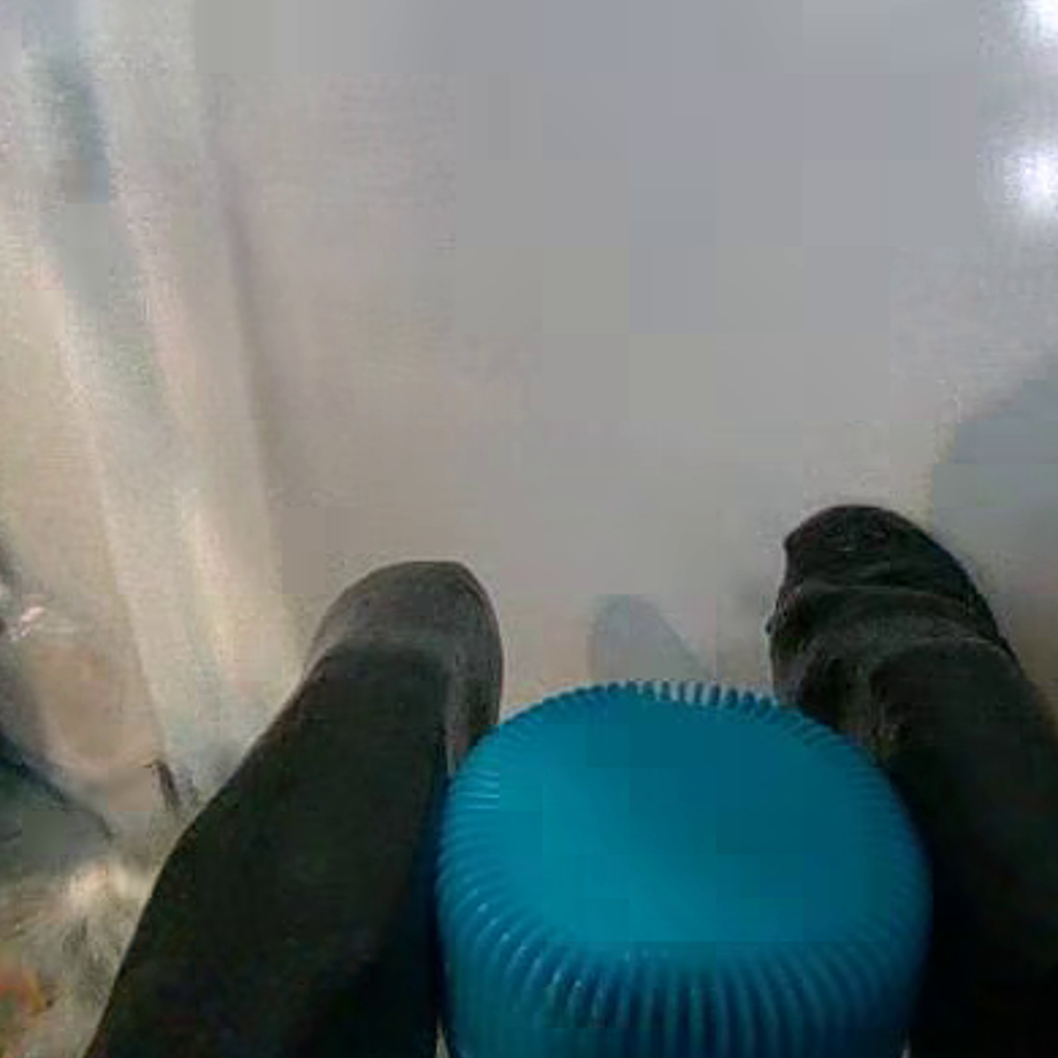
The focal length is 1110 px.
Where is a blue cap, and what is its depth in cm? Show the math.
Pixel: (682, 926)
Opposite edges: (440, 942), (926, 942)
Span in pixels = 926 − 440 = 486 px
Physical span ≈ 2.7 cm
Depth = focal length × physical span ÷ span in pixels = 1110 × 2.7 ÷ 486 = 6.2 cm
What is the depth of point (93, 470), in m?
0.397
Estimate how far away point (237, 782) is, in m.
0.066
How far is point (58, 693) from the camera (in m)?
0.488
